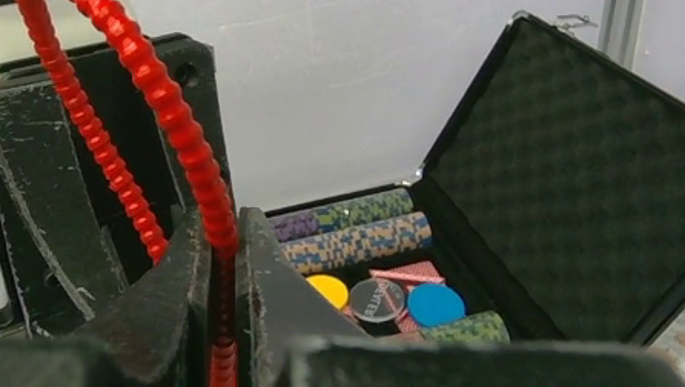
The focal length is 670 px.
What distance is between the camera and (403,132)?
867mm

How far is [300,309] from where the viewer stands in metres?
0.090

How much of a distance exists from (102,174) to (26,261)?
0.035 m

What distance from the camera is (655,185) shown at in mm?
534

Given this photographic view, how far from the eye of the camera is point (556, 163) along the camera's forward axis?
2.019 ft

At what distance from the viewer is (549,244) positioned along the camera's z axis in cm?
60.5

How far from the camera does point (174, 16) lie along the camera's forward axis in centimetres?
67.5

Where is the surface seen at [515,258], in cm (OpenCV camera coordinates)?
(15.0, 5.7, 63.5)

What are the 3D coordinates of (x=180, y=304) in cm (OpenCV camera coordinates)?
(-2.2, 1.5, 8.9)

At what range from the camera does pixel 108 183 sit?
178 millimetres

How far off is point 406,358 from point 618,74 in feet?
1.930

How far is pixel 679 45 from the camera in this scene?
82.3cm

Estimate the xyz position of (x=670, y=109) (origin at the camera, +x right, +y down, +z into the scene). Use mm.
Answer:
(237, -63, 531)

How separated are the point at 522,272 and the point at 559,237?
0.047 m

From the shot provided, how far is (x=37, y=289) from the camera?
0.609 feet

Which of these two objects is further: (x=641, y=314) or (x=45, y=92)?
(x=641, y=314)

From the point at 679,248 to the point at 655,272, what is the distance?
24mm

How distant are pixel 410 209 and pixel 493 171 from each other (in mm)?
91

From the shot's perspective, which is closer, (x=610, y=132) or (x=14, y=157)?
(x=14, y=157)

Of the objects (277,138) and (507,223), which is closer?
(507,223)

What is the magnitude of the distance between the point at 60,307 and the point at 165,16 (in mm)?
539

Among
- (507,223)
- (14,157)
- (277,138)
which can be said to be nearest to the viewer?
(14,157)

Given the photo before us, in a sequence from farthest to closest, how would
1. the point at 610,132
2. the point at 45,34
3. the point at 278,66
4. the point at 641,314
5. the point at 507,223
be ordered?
the point at 278,66
the point at 507,223
the point at 610,132
the point at 641,314
the point at 45,34
